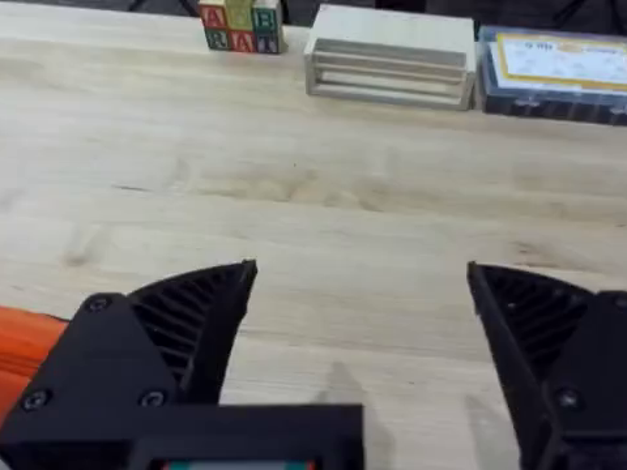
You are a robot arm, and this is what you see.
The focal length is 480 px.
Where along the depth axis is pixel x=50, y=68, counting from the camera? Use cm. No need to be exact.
Its depth is about 59 centimeters.
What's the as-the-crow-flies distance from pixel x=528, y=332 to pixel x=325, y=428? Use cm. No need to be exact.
They're about 7 centimeters apart.
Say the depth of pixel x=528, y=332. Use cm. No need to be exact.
I'd estimate 13 centimeters.
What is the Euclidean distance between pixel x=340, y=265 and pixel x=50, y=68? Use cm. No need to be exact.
Roughly 44 centimeters.
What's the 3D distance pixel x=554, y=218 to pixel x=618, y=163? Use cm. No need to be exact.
Approximately 12 centimeters.
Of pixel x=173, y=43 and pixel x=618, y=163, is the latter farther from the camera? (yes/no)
No
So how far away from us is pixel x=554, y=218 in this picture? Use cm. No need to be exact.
Somewhere near 42 centimeters.
